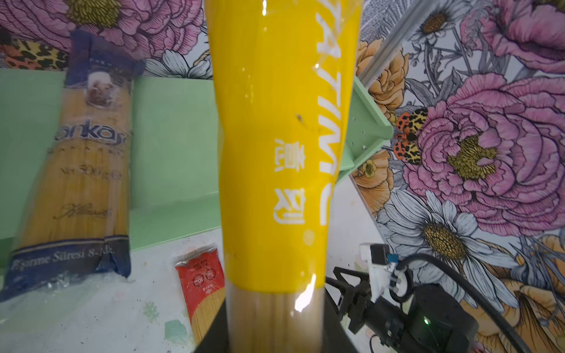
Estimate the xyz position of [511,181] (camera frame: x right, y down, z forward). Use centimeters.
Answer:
(52.9, 2.2, 44.4)

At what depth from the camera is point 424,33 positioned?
51.5 centimetres

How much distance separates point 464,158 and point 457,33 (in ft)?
0.921

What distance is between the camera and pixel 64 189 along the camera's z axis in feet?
0.529

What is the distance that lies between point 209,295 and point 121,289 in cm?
16.2

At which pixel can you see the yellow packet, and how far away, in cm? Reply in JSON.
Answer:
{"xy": [282, 153], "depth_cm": 5.6}

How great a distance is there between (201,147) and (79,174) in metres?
0.124

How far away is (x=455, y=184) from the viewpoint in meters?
0.524

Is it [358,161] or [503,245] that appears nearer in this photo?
[358,161]

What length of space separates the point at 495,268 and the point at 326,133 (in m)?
0.722

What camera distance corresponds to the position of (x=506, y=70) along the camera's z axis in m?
0.416

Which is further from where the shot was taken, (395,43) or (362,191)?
(362,191)

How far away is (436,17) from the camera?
1.605 ft

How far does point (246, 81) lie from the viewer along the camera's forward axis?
5.5 cm

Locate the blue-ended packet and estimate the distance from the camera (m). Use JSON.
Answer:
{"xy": [82, 171], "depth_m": 0.173}

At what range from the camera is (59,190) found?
16.0cm

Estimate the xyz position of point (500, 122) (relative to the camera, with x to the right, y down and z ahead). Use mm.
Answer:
(498, -101, 440)

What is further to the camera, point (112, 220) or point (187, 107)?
point (187, 107)

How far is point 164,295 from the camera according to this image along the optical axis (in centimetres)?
39.0
